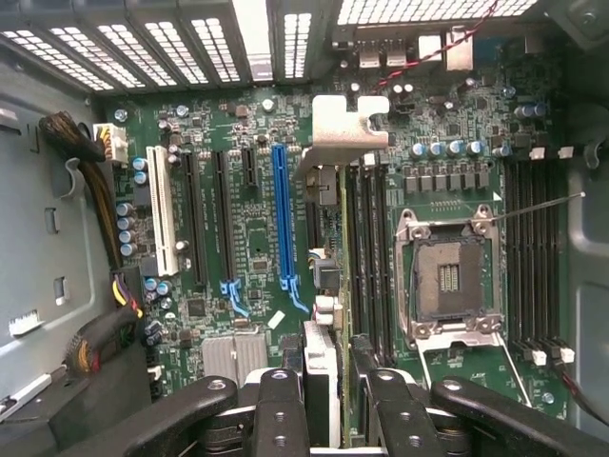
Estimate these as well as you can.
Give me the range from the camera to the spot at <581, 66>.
9.9 inches
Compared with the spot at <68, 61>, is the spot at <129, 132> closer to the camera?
no
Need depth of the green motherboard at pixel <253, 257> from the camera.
10.4 inches
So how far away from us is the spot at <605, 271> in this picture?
9.7 inches
